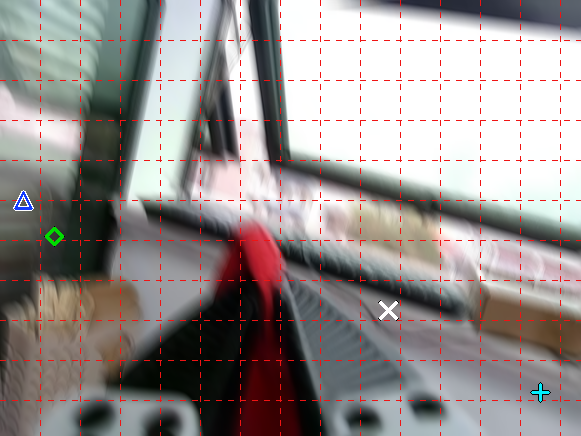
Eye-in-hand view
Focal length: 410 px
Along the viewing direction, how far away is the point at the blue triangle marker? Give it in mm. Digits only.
586
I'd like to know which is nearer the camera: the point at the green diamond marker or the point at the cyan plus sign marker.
point at the cyan plus sign marker
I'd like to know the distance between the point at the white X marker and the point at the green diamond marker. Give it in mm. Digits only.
509
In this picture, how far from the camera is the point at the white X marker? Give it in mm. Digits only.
449
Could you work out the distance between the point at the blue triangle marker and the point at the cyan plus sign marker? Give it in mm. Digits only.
676
